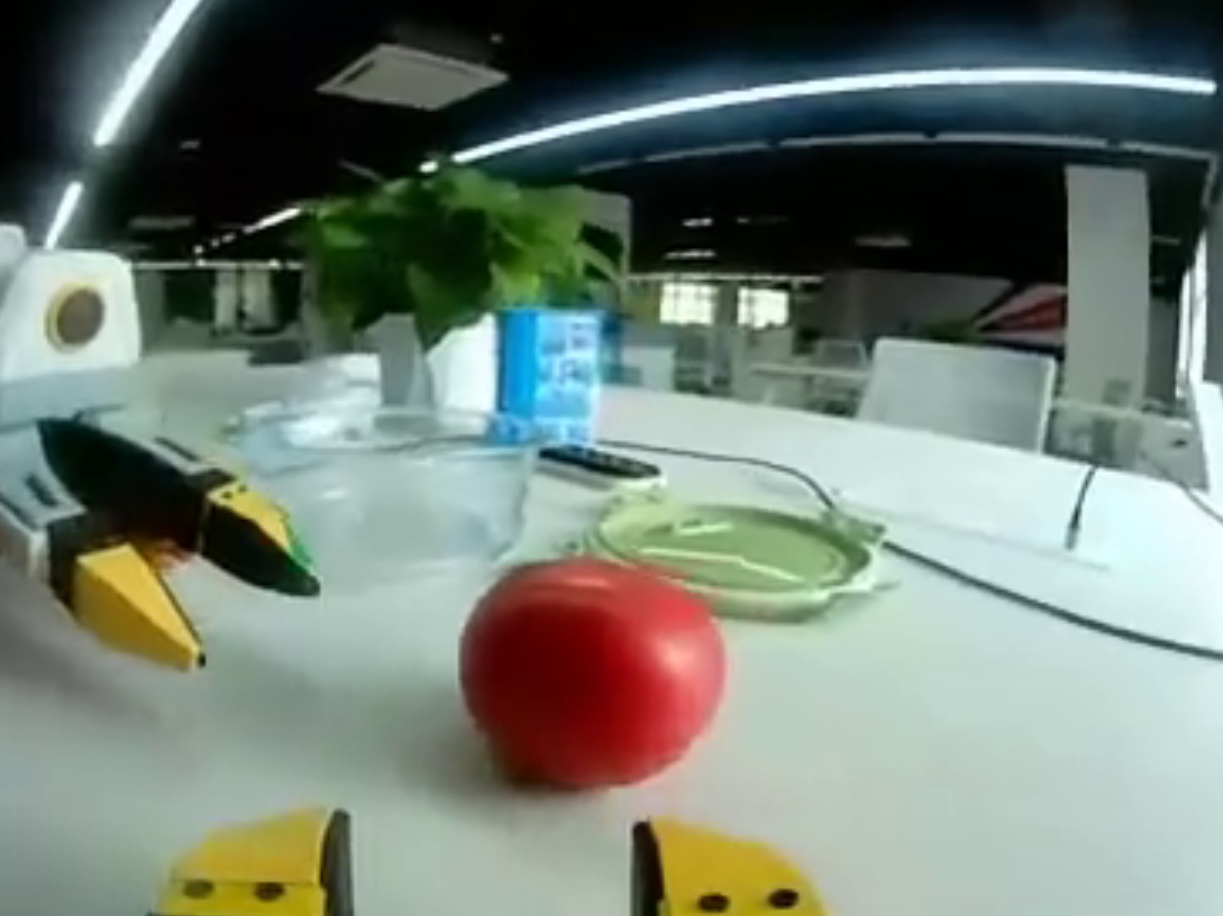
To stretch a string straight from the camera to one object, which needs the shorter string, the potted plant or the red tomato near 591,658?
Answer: The red tomato
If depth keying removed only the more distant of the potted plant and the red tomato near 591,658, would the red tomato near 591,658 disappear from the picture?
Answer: No
